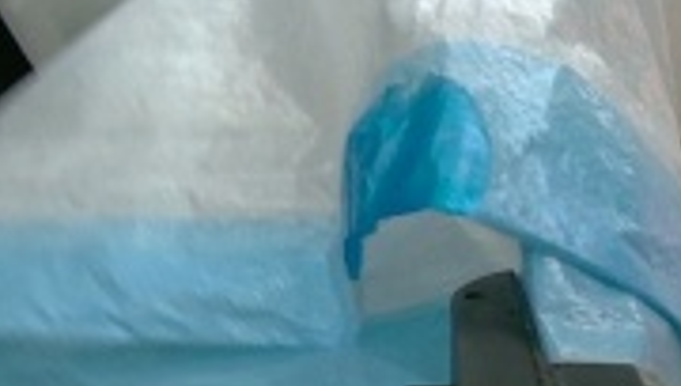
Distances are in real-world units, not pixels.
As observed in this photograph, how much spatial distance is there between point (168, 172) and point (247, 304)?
1.59 inches

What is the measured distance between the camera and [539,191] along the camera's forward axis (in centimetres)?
10.5

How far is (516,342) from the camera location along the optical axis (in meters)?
0.09

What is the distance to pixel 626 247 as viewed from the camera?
10.2 cm

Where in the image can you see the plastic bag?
[274,85]

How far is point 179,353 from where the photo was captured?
5.82 inches

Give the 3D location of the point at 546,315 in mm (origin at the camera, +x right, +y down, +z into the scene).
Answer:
(25, 15, 97)

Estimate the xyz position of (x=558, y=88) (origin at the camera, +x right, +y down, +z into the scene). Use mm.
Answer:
(31, -15, 117)

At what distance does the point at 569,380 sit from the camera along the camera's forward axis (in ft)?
0.26

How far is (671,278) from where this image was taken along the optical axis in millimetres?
103

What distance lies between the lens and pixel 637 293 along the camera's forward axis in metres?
0.10

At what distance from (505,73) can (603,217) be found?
0.03 meters

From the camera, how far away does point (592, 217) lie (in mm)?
104
